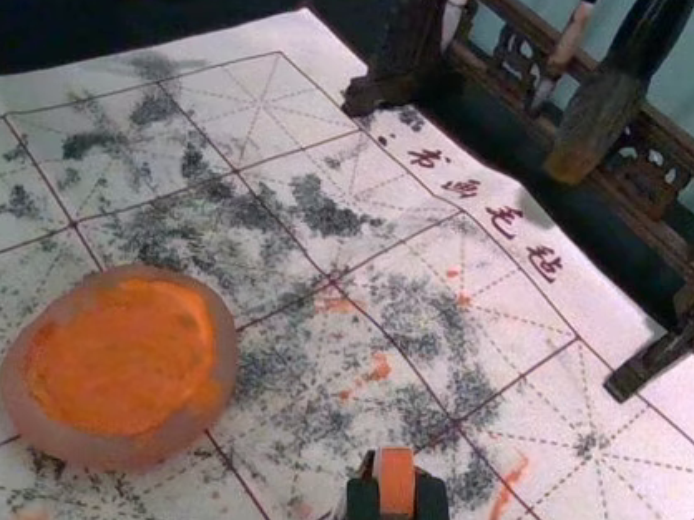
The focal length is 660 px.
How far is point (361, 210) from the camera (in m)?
0.394
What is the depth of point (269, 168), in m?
0.400
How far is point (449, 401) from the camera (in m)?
0.318
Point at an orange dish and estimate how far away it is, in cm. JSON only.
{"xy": [120, 374], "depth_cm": 28.0}
